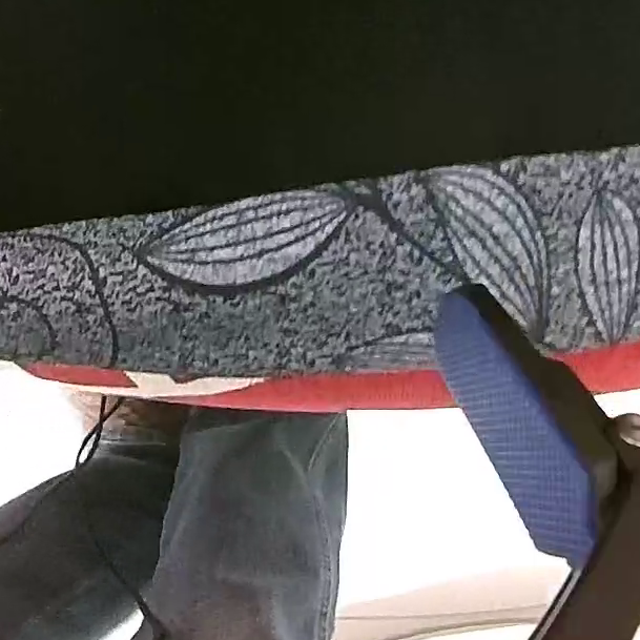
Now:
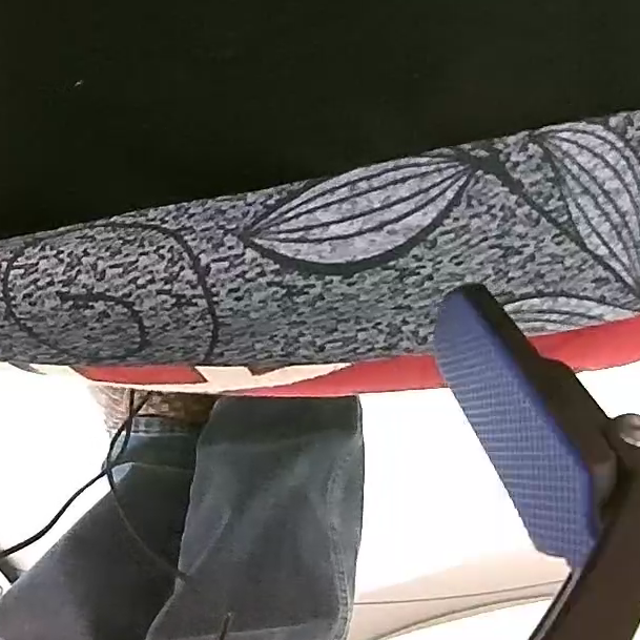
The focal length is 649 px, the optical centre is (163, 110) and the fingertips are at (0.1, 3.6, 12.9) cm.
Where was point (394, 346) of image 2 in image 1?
[283, 366]
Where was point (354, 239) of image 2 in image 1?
[236, 263]
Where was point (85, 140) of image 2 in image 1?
[10, 160]
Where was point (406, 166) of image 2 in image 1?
[291, 199]
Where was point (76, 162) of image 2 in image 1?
[2, 179]
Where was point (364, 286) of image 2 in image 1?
[247, 308]
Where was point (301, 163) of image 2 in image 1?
[200, 190]
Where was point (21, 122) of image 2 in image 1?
out of view
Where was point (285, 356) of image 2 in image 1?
[184, 367]
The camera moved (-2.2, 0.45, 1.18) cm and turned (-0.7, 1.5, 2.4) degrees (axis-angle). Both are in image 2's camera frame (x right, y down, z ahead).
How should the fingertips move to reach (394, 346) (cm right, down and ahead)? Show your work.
Same point in image 1: (283, 366)
Lens distortion: too large to triangulate
Estimated depth ≈ 11.9 cm
Right of the camera ≈ 4.7 cm
Down from the camera ≈ 4.8 cm
From the fingertips = (right, down, depth) − fingertips = (4.7, 4.8, 11.9) − (0.1, 3.6, 12.9) = (4.6, 1.2, -1.0) cm
If I closed now, would that point be between the fingertips? maybe
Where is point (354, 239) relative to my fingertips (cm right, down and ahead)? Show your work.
Same point in image 1: (236, 263)
Lens distortion: small
Without the rotation = (236, 263) rotated by (0.7, -1.5, -2.4) degrees = (225, 251)
Shift in x = 225 − 354 = -129 px
Pixels from centre = 225 − 163 = 62 px
Depth = (focal length × move right − pixels from centre × move ahead) ÷ shift = (649 × (-2.2) − 62 × 1.18) ÷ (-129) = (-1427.8 − 73.16) ÷ (-129) = -1500.96 ÷ (-129) = 11.6 cm
Right of the camera ≈ 3.6 cm
Down from the camera ≈ 2.4 cm
From the fingertips = (right, down, depth) − fingertips = (3.6, 2.4, 11.6) − (0.1, 3.6, 12.9) = (3.5, -1.2, -1.3) cm
If I closed now, would that point be between the fingertips? maybe
